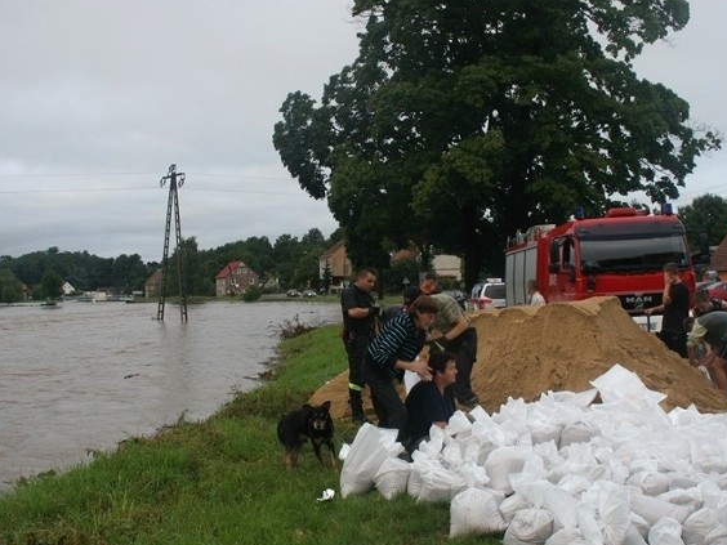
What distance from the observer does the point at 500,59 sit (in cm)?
2506

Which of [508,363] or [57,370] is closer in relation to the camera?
[508,363]

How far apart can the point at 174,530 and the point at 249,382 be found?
12.9 metres

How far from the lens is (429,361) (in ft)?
24.3

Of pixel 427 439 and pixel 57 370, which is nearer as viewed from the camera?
pixel 427 439

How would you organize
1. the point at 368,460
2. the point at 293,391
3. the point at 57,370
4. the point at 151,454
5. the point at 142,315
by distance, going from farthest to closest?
1. the point at 142,315
2. the point at 57,370
3. the point at 293,391
4. the point at 151,454
5. the point at 368,460

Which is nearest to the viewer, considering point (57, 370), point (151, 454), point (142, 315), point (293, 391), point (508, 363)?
point (151, 454)

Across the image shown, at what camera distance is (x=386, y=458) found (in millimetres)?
6231

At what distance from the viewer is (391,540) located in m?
5.15

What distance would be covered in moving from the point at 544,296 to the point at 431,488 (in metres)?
12.2

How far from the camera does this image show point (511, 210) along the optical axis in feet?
90.9

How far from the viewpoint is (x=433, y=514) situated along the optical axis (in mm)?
5551

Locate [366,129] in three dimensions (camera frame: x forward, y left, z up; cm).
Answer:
(3049, -10, 478)

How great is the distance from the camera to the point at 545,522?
4716mm

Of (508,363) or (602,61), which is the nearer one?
(508,363)

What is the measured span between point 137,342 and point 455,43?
15.2 meters

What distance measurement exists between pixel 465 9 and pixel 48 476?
69.9ft

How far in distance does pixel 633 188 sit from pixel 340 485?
21.5 metres

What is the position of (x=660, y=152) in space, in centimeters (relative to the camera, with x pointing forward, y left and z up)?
(2655, -857, 346)

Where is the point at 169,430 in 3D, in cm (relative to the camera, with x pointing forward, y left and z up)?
(1015, 217, -177)

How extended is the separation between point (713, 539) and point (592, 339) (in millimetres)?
5702

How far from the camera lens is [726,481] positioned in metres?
5.18

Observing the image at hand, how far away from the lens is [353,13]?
92.1ft
